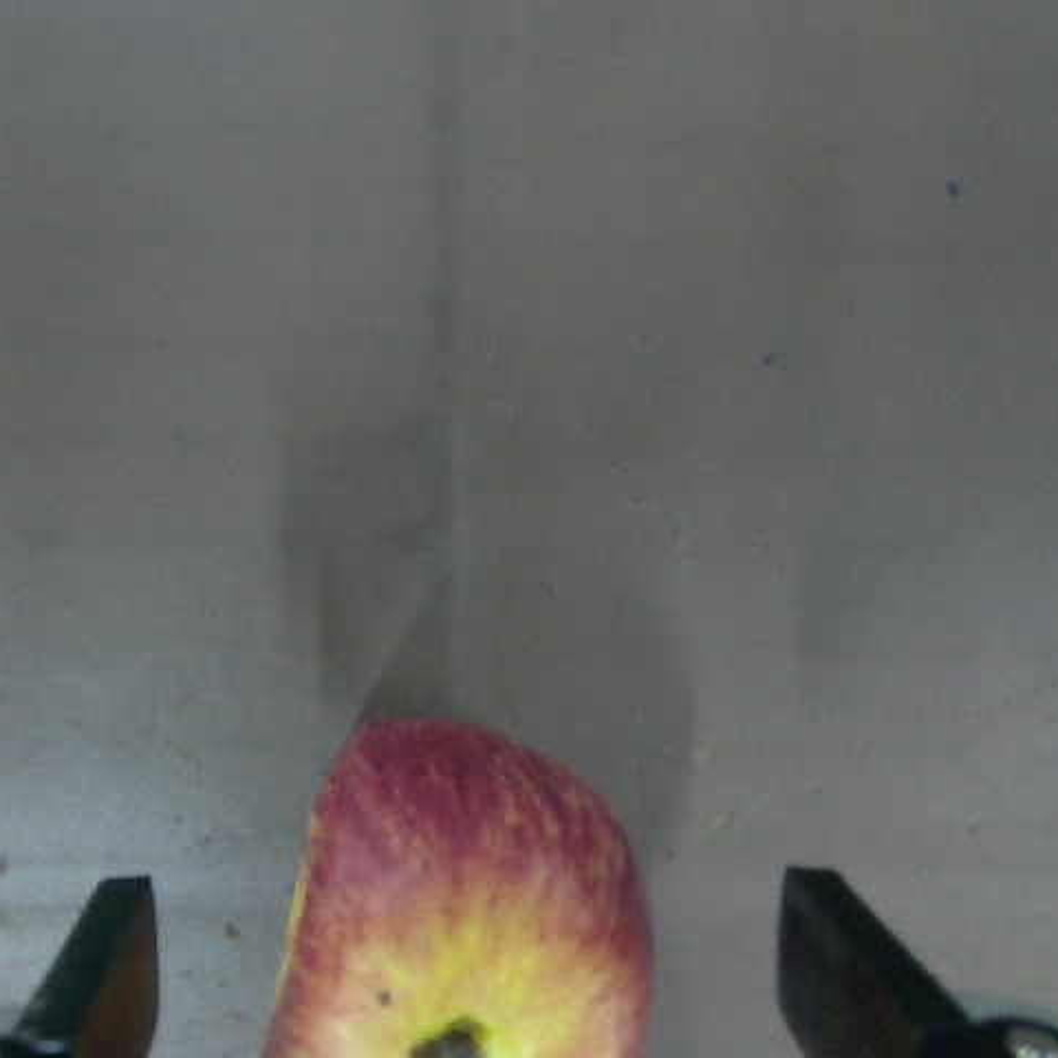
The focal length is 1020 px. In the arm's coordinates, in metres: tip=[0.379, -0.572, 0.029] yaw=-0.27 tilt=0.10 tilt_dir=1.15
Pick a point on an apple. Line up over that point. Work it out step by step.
Apple: at (472, 924)
Spot straight below the gripper: (462, 900)
Error right in the image ≈ -0.001 m
Error up in the image ≈ 0.008 m (measured parallel to the ground, though from here the point appears below the landing spot)
Image right, in the arm's axes = (cos(yaw), sin(yaw)) = (cos(-0.27), sin(-0.27)) = (0.964, -0.267)
Image up, in the arm's axes = (-sin(yaw), cos(yaw)) = (0.267, 0.964)
Move = error right × image right + error up × image up = -0.001 × (0.964, -0.267) + 0.008 × (0.267, 0.964) = (0.001, 0.008) m
New position = tip + move = (0.379, -0.572) + (0.001, 0.008) = (0.380, -0.564) m
Distance to move = √(0.001² + 0.008²) = 0.008 m
Lined up before moving (within 0.02 m)? 0.008 < 0.02, so yes
